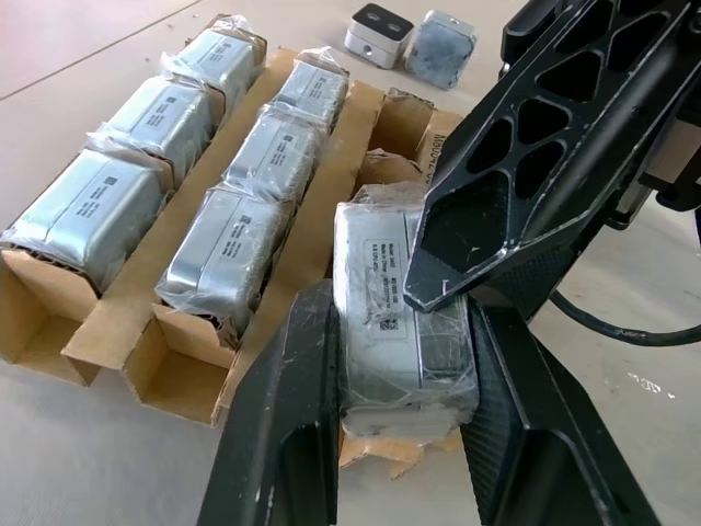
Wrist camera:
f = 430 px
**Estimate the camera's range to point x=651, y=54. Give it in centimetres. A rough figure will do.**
7 centimetres.

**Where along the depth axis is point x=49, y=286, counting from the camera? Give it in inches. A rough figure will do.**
5 inches.

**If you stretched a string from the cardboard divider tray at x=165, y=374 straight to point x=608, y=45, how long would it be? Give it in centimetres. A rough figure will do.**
15 centimetres.

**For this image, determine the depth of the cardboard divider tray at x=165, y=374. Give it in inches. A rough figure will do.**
6 inches.

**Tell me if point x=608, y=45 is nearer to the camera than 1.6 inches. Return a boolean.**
False

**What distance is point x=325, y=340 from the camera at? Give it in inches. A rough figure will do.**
3 inches.

